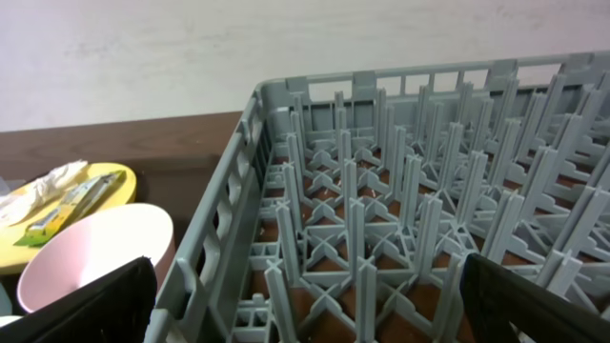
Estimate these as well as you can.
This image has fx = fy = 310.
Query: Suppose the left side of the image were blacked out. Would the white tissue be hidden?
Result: yes
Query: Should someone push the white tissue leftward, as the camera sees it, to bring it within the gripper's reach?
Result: no
